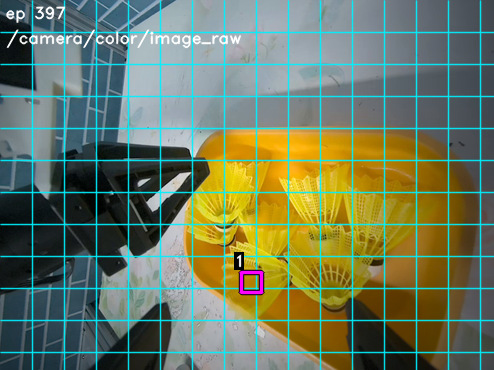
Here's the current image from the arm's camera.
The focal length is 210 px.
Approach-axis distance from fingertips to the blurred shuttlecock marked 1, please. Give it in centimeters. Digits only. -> 8.9
